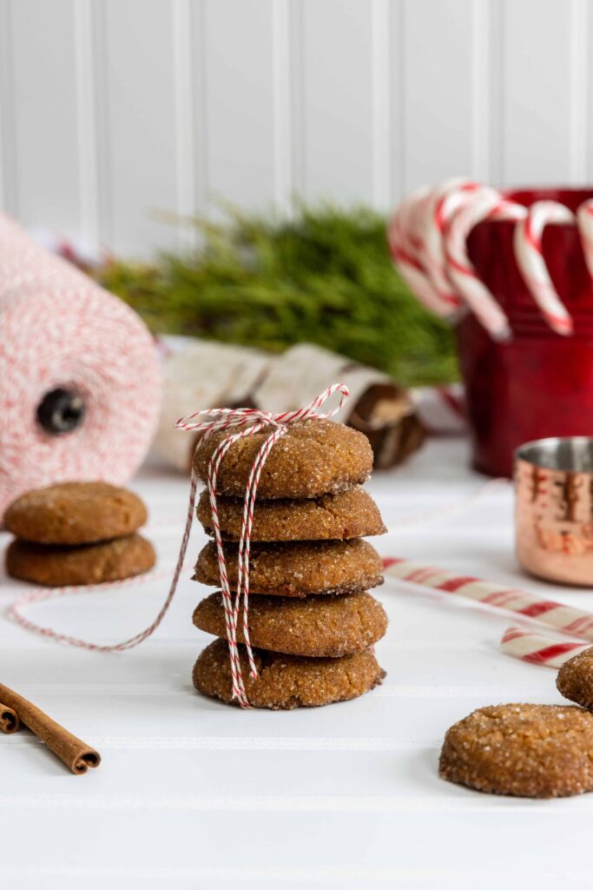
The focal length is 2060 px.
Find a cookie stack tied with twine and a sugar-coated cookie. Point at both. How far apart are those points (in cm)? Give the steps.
Cookie stack tied with twine: at (287, 559), depth ≈ 57.4 cm
Sugar-coated cookie: at (302, 623), depth ≈ 57.4 cm
Gap in the image plane ≈ 1.8 cm
Depth gap = 57.4 - 57.4 = 0.0 cm
Straight-line distance = sqrt(gap in the image plane^2 + depth gap^2) = sqrt(1.8^2 + 0.0^2) = 1.8 cm
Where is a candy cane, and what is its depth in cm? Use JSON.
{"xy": [466, 268], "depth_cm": 82.5}
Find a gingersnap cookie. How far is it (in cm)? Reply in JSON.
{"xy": [287, 677], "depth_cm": 58.1}
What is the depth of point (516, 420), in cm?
85.4
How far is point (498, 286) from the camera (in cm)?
83.9
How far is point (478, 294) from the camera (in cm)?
83.0
